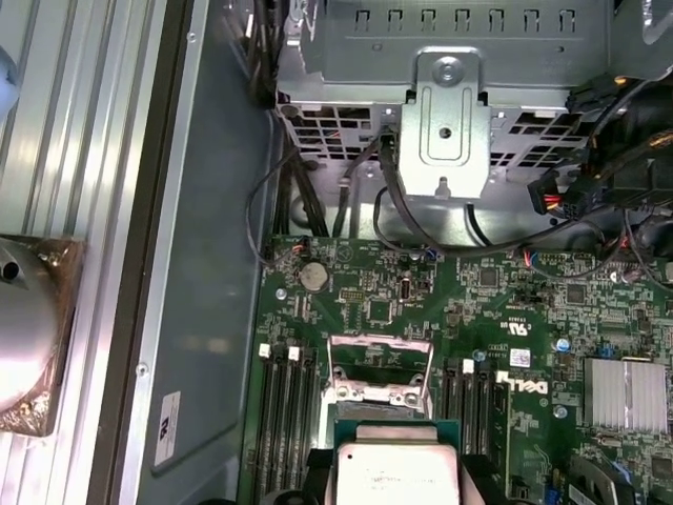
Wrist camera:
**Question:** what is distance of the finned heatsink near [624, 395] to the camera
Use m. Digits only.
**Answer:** 0.267

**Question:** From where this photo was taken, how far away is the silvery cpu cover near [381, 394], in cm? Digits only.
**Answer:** 28.1

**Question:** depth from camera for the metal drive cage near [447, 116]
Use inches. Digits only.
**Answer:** 8.8

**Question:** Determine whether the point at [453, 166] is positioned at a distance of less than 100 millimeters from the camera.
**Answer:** no

